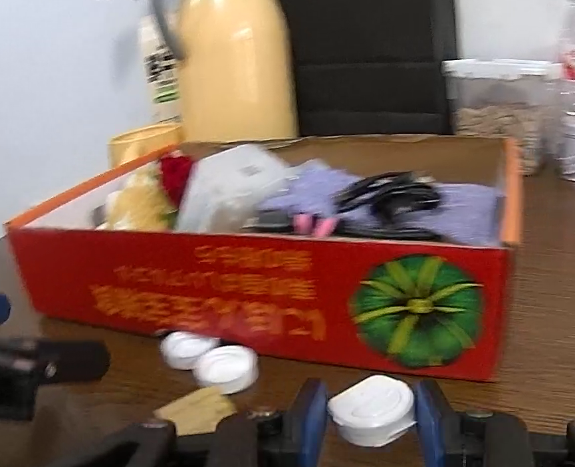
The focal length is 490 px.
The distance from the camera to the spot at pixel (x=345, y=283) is 21.5 cm.
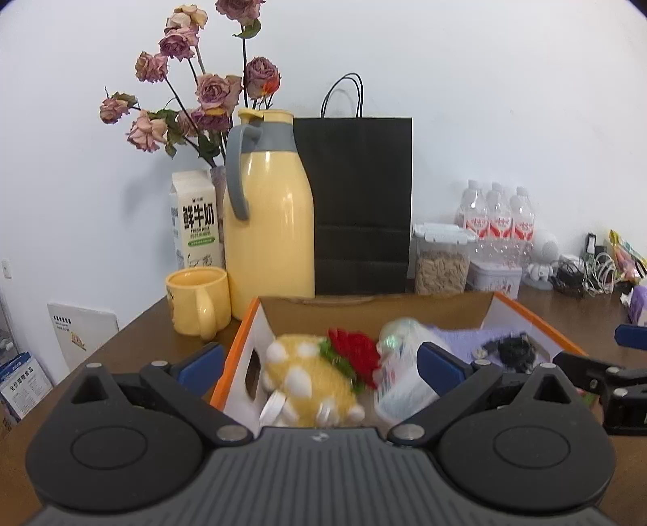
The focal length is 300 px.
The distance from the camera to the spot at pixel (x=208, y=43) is 53.5 cm.
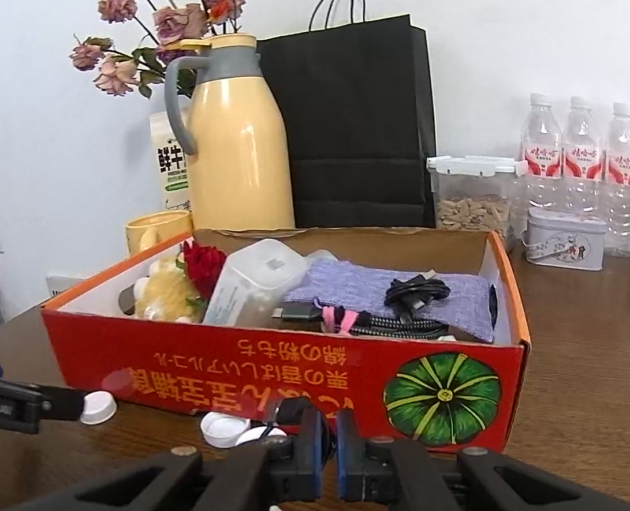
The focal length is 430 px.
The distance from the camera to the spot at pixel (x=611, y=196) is 49.1 cm.
